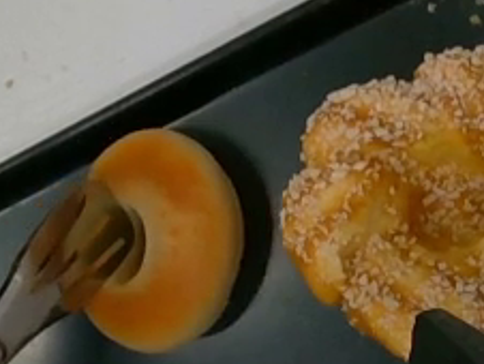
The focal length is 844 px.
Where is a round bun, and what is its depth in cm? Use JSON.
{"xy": [166, 238], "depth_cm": 36.9}
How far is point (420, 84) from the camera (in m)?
0.307
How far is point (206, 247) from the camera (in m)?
0.367
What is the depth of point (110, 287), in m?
0.372
